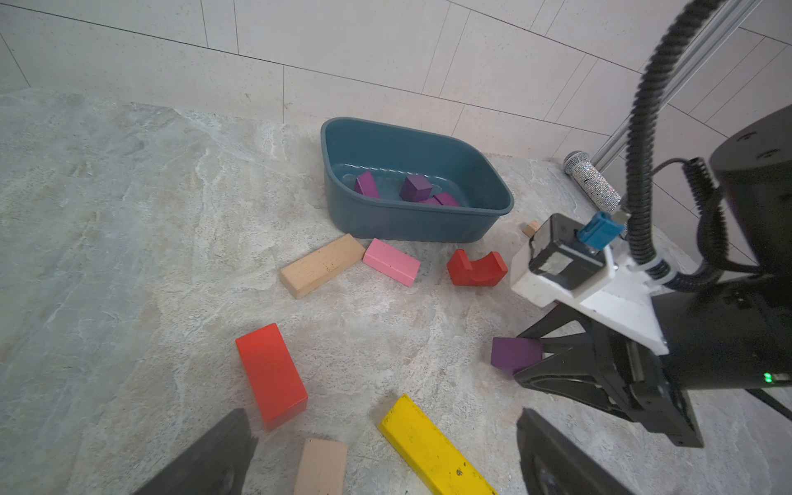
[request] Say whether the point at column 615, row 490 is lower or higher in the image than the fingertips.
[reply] The point at column 615, row 490 is lower in the image.
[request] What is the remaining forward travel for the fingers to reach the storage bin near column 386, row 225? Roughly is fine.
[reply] It's 25 centimetres.
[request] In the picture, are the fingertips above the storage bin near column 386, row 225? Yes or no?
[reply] No.
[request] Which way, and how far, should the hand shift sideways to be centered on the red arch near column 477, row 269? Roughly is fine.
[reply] It comes to 11 centimetres to the right.
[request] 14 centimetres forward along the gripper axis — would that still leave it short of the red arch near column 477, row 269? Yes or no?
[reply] yes
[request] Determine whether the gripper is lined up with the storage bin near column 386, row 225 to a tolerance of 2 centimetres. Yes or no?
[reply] no
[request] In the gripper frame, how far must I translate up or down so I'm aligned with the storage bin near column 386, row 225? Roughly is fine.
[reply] It's 4 centimetres down.
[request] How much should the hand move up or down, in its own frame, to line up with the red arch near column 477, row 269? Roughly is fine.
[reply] It's 8 centimetres down.
